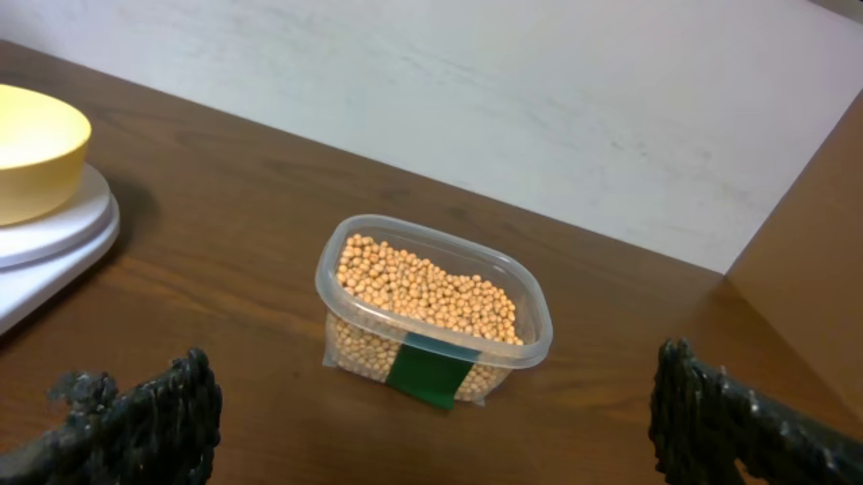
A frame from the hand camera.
closest to claw, the scale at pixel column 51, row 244 or the pale-yellow bowl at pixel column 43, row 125 = scale
